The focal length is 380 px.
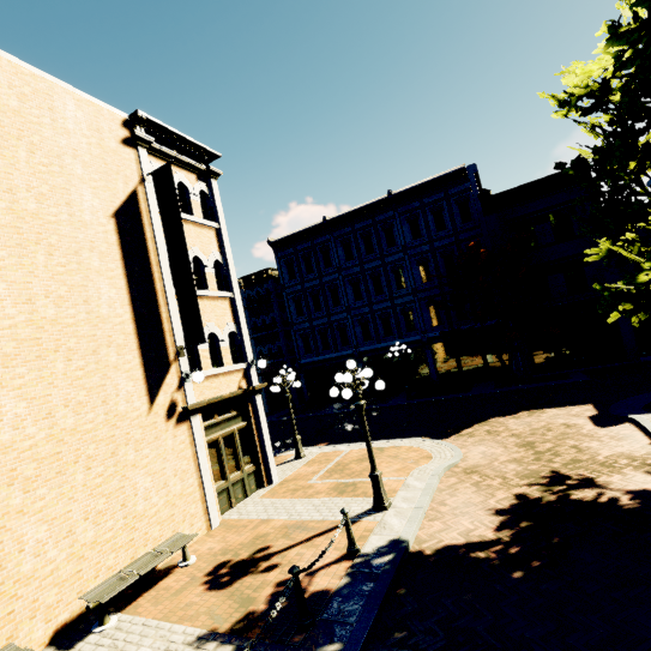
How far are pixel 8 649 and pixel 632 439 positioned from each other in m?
14.5

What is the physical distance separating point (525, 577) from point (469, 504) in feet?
9.33

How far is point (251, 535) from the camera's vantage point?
9.37 m

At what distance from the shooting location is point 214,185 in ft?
44.9

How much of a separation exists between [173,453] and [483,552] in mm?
7370

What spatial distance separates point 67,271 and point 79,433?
354cm

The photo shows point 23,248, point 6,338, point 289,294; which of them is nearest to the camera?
point 6,338

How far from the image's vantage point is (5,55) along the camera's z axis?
27.2ft

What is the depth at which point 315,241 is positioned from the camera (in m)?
29.3

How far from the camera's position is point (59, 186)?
8.62 meters

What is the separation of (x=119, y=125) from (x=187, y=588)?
11.6 meters

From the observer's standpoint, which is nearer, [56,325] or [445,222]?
[56,325]

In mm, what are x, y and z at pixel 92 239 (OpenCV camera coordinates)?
(-5588, -2069, 9073)

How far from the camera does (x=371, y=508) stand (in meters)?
9.45

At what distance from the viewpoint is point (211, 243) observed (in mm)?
13077

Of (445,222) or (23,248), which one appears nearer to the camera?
(23,248)

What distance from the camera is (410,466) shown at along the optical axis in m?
12.0

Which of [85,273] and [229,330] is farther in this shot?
[229,330]

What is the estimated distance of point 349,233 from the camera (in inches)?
1107

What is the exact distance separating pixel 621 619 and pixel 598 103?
38.6 feet

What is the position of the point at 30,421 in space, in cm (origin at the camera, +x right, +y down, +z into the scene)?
(-559, 182, 707)

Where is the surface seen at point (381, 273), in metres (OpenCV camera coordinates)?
(3.95, -3.64, 27.34)

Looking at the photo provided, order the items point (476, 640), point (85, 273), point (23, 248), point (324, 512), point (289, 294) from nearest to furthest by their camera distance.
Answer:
point (476, 640), point (23, 248), point (85, 273), point (324, 512), point (289, 294)
